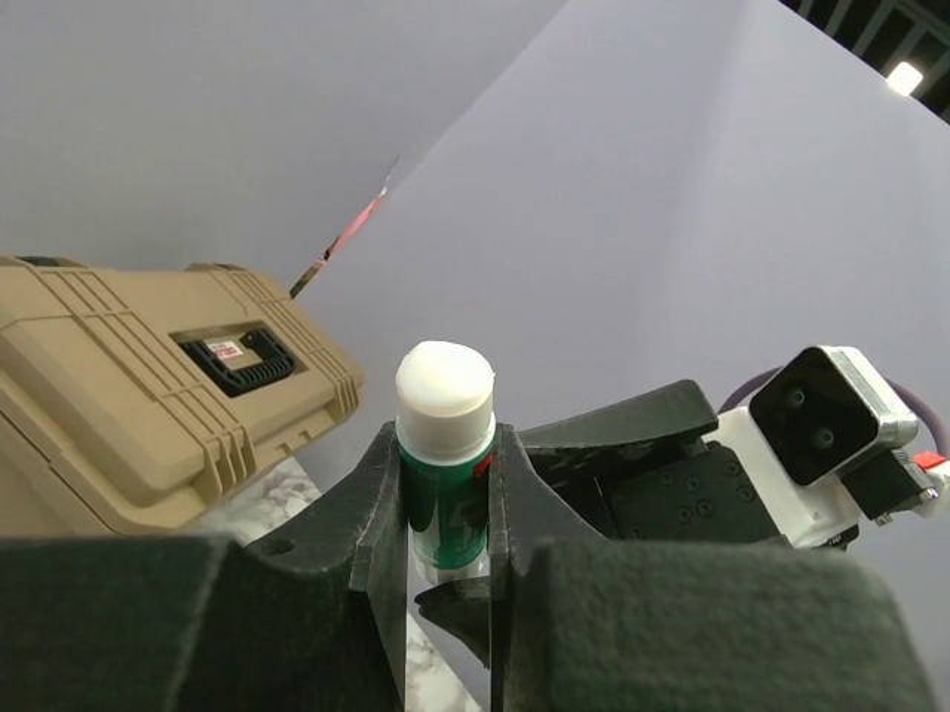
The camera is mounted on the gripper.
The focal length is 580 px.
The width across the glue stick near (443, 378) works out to 2 cm.
